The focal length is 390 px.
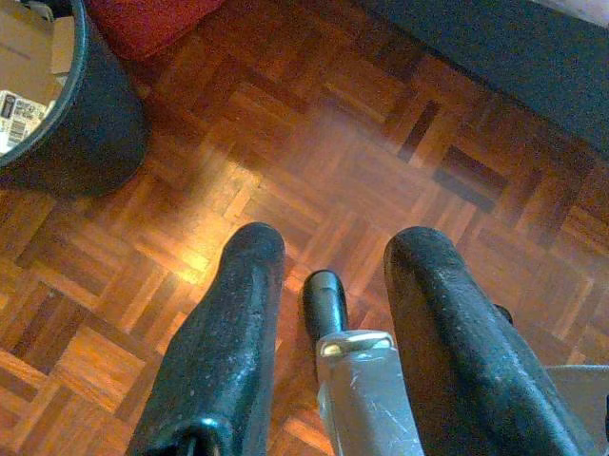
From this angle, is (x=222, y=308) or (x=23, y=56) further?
(x=23, y=56)

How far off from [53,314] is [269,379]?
0.719 m

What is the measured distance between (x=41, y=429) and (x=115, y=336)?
0.183m

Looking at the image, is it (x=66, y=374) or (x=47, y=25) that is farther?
(x=66, y=374)

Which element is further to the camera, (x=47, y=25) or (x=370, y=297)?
(x=370, y=297)

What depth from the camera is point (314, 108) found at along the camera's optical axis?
0.688 meters

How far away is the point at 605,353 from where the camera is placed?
675 mm

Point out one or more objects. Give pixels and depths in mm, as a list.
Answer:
- bin [68,104]: 382 mm

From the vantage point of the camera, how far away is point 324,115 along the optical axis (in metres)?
0.688

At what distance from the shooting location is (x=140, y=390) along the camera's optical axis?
2.060ft

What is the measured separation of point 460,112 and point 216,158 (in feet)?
1.471

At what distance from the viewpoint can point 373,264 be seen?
66.6 cm

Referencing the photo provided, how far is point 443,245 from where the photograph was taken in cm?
8.8

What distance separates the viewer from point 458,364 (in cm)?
6.0

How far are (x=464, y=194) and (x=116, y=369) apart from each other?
667 mm

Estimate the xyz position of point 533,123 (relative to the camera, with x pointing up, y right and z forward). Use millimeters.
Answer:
(195, 423, 703)

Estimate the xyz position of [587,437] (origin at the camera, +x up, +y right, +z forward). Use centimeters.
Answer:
(-2.9, 3.9, 5.2)

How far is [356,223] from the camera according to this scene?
0.670 metres
